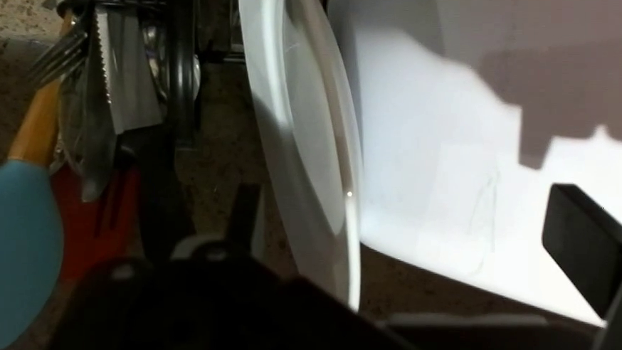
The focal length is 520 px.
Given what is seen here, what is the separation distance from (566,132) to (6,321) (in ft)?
0.909

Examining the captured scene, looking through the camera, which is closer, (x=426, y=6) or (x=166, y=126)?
(x=426, y=6)

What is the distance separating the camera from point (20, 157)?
0.960ft

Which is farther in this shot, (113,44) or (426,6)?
(113,44)

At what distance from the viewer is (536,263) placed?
0.203 metres

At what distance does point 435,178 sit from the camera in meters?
0.215

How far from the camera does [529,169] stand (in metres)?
0.194

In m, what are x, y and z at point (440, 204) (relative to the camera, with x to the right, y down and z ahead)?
(0.053, 0.012, 0.215)

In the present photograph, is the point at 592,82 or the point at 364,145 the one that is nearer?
the point at 592,82

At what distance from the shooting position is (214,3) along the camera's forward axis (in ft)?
1.328

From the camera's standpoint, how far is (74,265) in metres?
0.351

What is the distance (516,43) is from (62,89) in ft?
0.843

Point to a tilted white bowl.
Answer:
(308, 114)

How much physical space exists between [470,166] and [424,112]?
30 millimetres

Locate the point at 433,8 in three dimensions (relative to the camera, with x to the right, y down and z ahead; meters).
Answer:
(0.049, -0.066, 0.205)

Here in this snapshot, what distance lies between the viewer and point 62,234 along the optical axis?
0.301 metres

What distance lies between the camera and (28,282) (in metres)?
0.281

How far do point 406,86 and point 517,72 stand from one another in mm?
48
